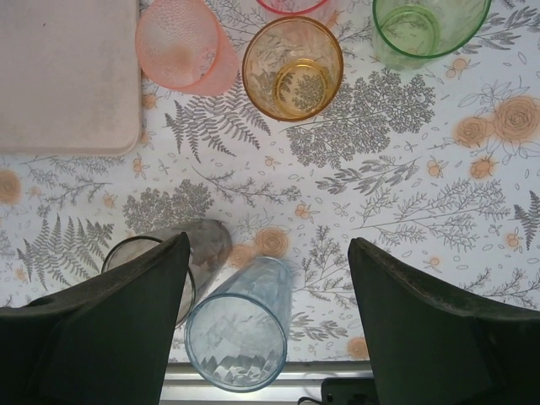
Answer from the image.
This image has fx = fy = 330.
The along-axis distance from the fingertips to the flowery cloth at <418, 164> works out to 17.2 centimeters.
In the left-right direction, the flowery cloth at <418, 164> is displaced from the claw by 15.5 centimeters to the right.
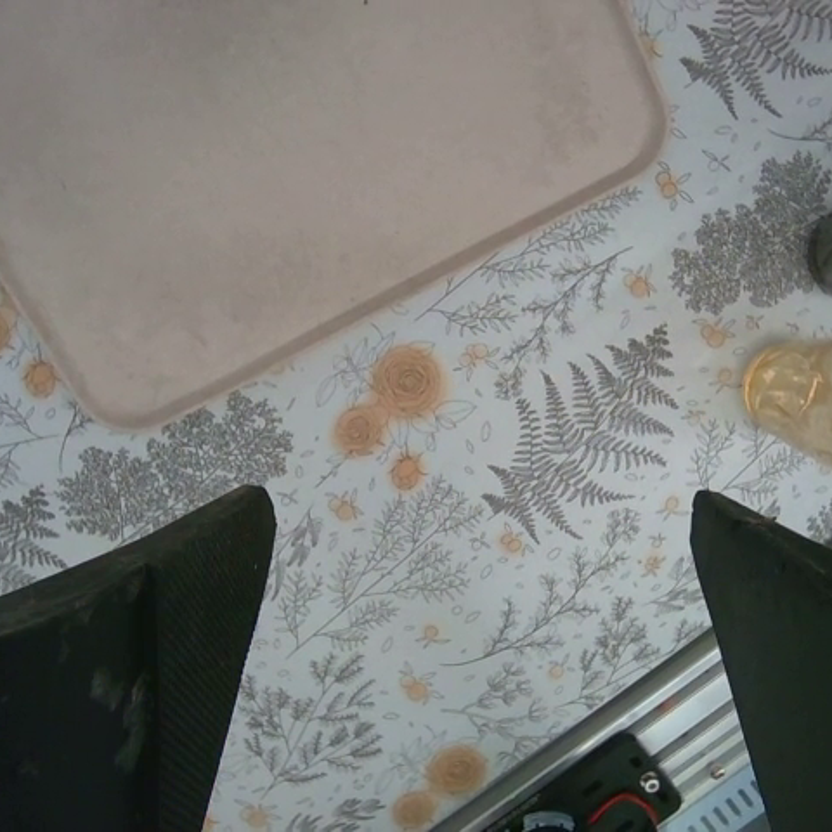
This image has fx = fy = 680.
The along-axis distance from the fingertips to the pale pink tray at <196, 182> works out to 26.5 centimeters.
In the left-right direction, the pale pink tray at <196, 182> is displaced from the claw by 16.2 centimeters to the left.
